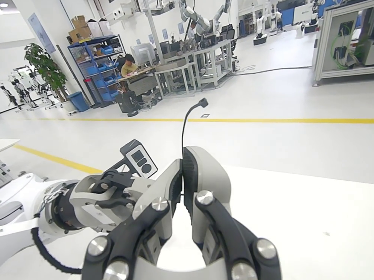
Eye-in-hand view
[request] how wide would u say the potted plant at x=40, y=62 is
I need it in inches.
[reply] About 21.4 in, judging by the image.
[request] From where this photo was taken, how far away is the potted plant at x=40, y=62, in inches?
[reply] I'd say 172.2 in.
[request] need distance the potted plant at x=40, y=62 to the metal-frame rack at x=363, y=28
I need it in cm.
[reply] Roughly 648.5 cm.
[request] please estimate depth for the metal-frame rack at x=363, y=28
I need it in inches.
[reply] 86.9 in.
